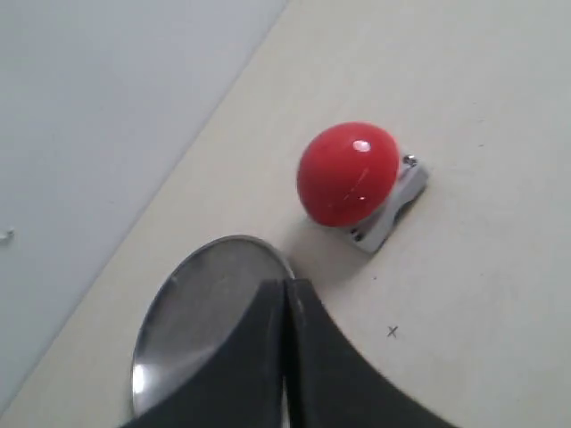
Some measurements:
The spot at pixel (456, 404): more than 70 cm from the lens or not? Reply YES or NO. NO
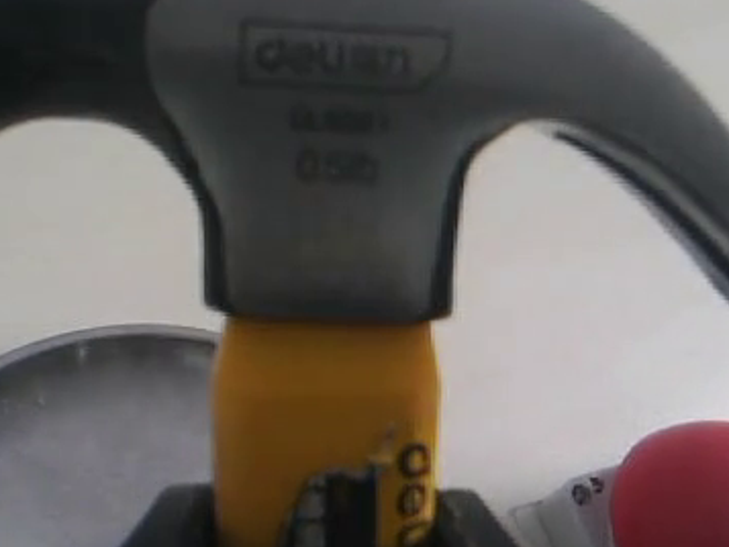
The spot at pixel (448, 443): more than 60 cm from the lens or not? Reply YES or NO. NO
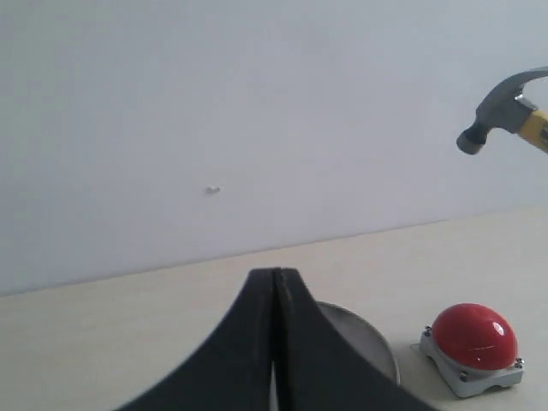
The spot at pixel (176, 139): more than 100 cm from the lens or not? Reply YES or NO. NO
